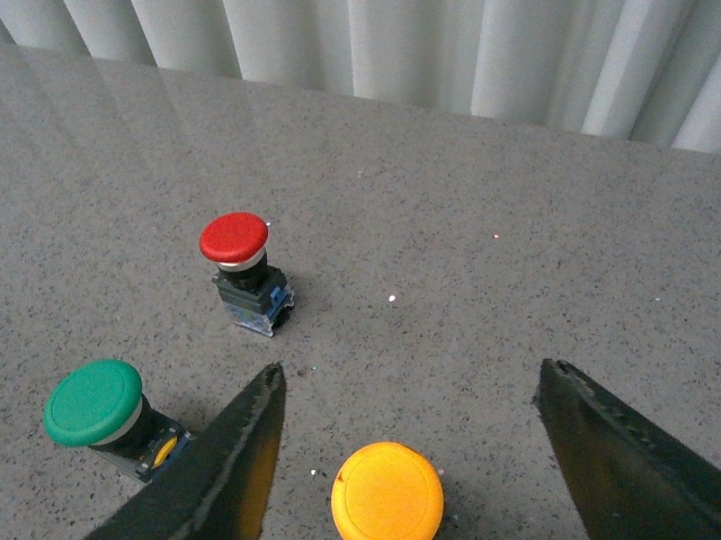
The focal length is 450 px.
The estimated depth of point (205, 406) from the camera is 0.260 meters.
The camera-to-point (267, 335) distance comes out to 0.291 meters.
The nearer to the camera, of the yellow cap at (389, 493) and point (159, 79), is the yellow cap at (389, 493).
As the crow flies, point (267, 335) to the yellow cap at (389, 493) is 0.162 meters.
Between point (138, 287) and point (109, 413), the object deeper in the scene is point (138, 287).
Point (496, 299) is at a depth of 0.300 meters.
